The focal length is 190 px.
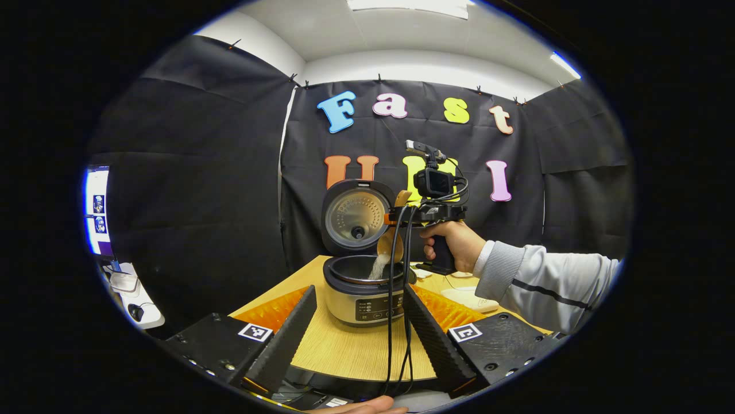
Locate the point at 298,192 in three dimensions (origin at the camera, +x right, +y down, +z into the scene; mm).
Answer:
(-391, -113, 1019)

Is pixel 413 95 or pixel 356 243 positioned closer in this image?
pixel 356 243

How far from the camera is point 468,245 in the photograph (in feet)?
0.76

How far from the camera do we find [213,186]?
0.62m

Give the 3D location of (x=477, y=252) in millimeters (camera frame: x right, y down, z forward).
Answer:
(159, 70, 220)

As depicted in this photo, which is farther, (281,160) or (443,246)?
(281,160)

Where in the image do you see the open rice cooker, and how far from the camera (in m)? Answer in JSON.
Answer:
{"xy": [364, 299], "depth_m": 0.322}

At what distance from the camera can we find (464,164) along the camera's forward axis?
0.93 meters

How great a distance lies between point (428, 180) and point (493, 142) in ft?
3.26

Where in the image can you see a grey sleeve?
(545, 282)

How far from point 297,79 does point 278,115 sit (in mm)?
499

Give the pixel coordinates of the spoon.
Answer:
(387,241)

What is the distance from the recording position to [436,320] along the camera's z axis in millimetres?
84

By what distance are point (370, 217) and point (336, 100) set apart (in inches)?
38.95

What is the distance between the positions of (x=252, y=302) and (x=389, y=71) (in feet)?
5.44

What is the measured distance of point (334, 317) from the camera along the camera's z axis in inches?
15.42

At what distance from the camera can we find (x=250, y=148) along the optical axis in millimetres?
784

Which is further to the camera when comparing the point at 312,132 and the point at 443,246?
the point at 312,132

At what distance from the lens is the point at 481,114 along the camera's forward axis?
35.02 inches

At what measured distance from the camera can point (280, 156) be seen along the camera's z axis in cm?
102.0
